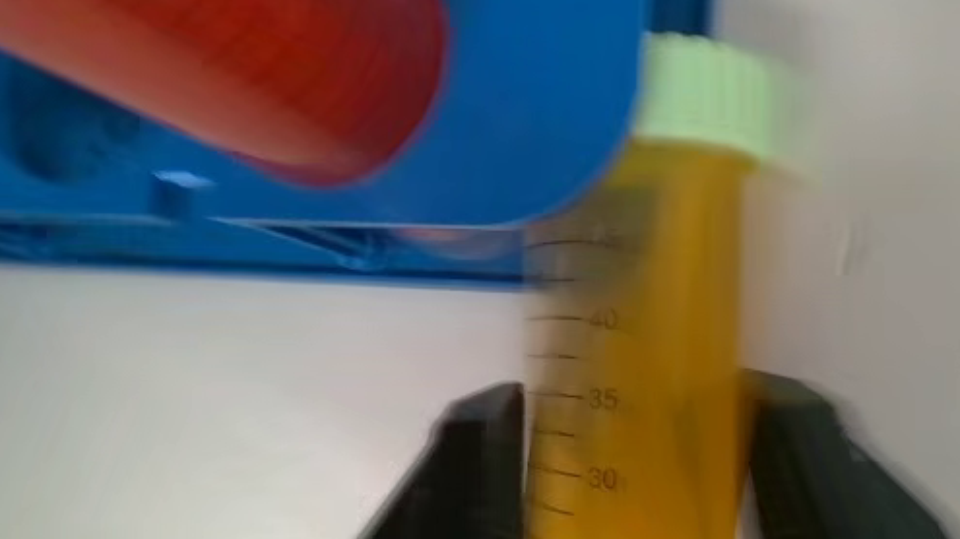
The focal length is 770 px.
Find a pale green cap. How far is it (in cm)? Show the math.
Location: (718, 95)
Edges: (710, 146), (728, 46)
Apparent size = √((728 − 710)² + (146 − 46)²) = 102 px
Actual size ≈ 1.1 cm
Depth = focal length × actual size / apparent size = 770 × 1.1 / 102 = 8.3 cm
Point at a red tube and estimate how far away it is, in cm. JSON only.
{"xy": [274, 30], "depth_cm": 5.9}
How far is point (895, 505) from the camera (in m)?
0.073
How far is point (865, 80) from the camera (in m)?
0.112
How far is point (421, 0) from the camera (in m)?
0.072
